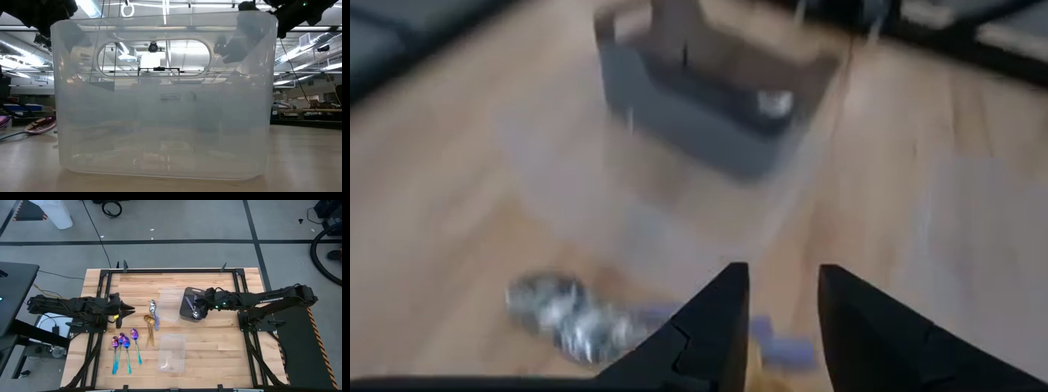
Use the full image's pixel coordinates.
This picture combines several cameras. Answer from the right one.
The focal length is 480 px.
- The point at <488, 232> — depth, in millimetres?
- 343 mm or so.
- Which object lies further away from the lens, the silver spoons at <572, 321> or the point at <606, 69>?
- The point at <606, 69> sits farther back.
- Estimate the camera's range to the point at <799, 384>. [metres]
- Approximately 0.29 m.
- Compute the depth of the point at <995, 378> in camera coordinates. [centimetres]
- Roughly 6 cm.
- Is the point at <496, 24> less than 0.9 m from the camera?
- Yep
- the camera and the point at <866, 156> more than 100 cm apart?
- Nope
